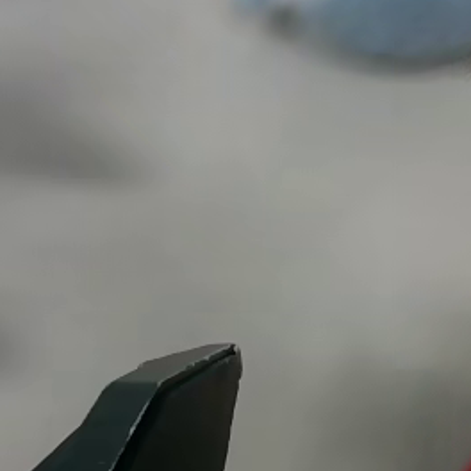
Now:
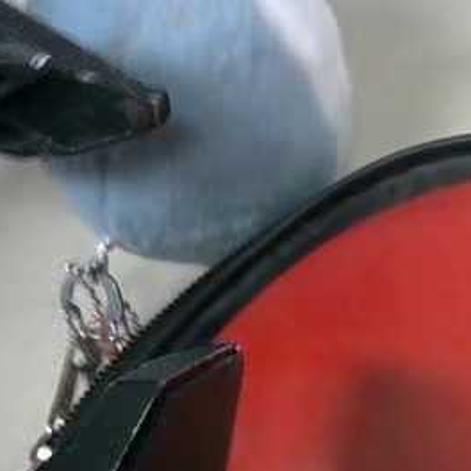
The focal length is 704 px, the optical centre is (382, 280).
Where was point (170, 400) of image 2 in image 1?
on the gripper
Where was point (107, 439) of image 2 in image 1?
on the gripper
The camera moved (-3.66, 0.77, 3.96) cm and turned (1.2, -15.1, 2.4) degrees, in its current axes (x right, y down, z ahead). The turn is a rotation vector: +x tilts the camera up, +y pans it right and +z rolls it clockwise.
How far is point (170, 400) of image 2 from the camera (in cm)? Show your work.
In image 1: it moves with the camera, so can't triangulate
Depth by eye ≈ 7.4 cm
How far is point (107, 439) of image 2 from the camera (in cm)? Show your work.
In image 1: it moves with the camera, so can't triangulate
Depth by eye ≈ 6.8 cm
